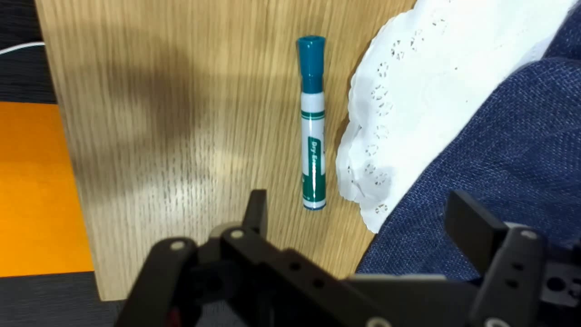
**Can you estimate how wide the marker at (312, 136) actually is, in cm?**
Approximately 1.6 cm.

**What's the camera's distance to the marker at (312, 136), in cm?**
Close to 23.1 cm.

